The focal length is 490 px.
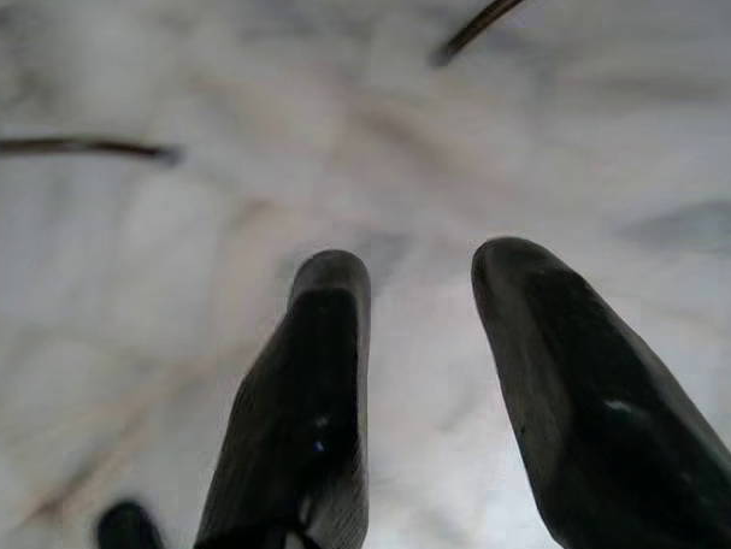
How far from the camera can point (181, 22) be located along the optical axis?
0.836m

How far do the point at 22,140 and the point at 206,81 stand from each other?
13.04 inches

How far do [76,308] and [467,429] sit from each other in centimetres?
62.7

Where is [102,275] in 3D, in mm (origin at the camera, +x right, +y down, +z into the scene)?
(-416, 1, 775)

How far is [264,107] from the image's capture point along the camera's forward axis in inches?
31.51

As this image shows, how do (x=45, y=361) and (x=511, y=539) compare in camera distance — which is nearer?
(x=511, y=539)

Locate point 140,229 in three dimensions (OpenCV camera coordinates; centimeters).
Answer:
(-35.9, -7.2, 78.1)

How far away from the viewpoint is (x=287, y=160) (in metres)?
0.782

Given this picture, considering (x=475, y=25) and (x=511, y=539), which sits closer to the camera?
(x=511, y=539)

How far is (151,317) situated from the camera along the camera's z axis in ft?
2.470

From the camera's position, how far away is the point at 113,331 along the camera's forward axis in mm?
757

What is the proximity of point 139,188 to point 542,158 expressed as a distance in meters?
0.659

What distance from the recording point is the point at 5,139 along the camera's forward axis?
2.729 ft

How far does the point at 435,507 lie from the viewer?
0.627 m

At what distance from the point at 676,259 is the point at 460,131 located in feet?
1.333

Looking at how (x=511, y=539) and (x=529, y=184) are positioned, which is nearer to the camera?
(x=511, y=539)

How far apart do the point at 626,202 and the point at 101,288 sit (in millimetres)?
858

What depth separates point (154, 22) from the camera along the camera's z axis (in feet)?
2.759

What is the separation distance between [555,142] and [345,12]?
1.370ft

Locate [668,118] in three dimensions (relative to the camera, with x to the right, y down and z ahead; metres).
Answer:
(0.508, -0.261, 0.793)

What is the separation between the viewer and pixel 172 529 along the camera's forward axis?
65.9 cm
